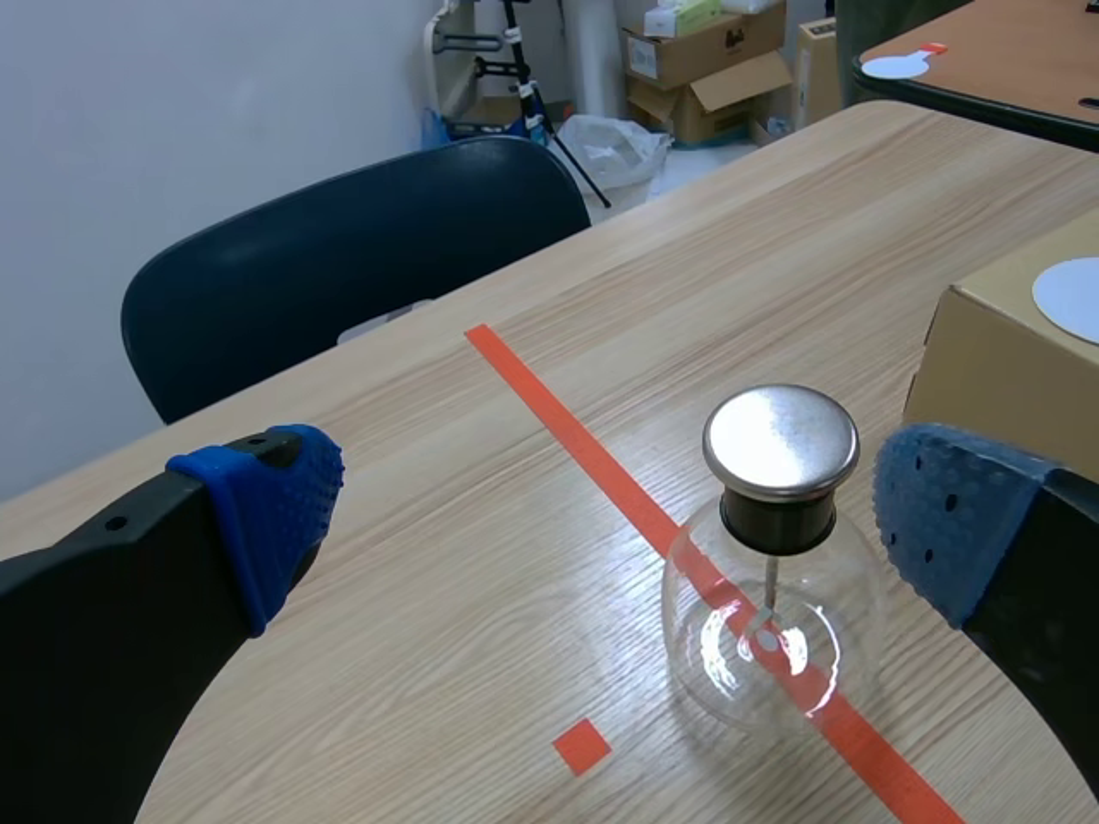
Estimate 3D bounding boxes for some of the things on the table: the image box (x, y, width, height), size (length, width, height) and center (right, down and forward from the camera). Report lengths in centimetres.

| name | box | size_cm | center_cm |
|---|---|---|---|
| glass jar with metal lid | [663, 385, 221, 348] | [8.2, 5.9, 15.4] | [8.8, 6.8, 26.4] |

